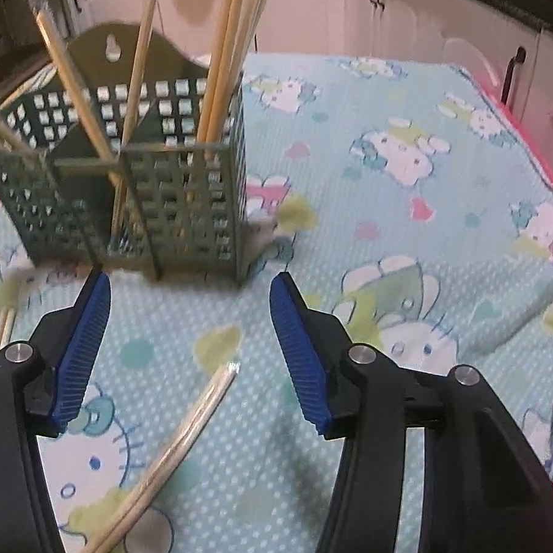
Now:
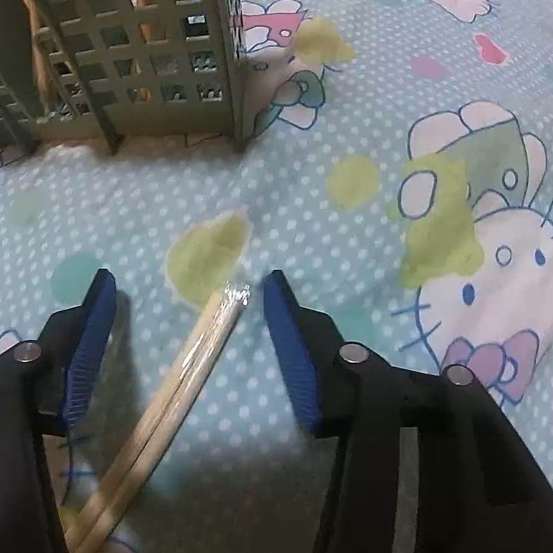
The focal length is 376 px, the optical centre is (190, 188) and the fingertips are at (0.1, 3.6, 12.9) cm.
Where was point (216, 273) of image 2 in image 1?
[222, 355]
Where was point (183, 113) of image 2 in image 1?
[206, 261]
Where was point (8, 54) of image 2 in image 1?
[93, 204]
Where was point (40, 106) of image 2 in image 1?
[110, 242]
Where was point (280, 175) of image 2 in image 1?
[261, 303]
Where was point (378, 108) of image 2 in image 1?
[325, 262]
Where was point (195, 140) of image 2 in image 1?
[211, 277]
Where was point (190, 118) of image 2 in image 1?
[210, 264]
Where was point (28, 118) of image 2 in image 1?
[101, 249]
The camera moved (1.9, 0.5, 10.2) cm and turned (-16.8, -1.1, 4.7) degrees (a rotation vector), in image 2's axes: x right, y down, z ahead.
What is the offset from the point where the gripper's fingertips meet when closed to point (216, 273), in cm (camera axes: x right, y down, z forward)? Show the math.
In image 1: (222, 355)
Lens distortion: too large to triangulate
Depth ~ 12.3 cm
Right of the camera = (x - centre x) * depth / focal length = (216 - 190) * 12.3 / 376 = 0.9 cm
Down from the camera = (y - centre y) * depth / focal length = (273 - 188) * 12.3 / 376 = 2.8 cm
Offset = (right, down, depth) - fingertips = (0.9, 2.8, 12.3) - (0.1, 3.6, 12.9) = (0.8, -0.8, -0.6) cm
Between the fingers? yes
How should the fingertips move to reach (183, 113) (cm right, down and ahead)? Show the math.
In image 1: (206, 261)
Lens distortion: too large to triangulate
Depth ~ 15.0 cm
Right of the camera = (x - centre x) * depth / focal length = (183 - 190) * 15.0 / 376 = -0.3 cm
Down from the camera = (y - centre y) * depth / focal length = (113 - 188) * 15.0 / 376 = -3.0 cm
Offset = (right, down, depth) - fingertips = (-0.3, -3.0, 15.0) - (0.1, 3.6, 12.9) = (-0.4, -6.6, 2.1) cm
Between the fingers? no
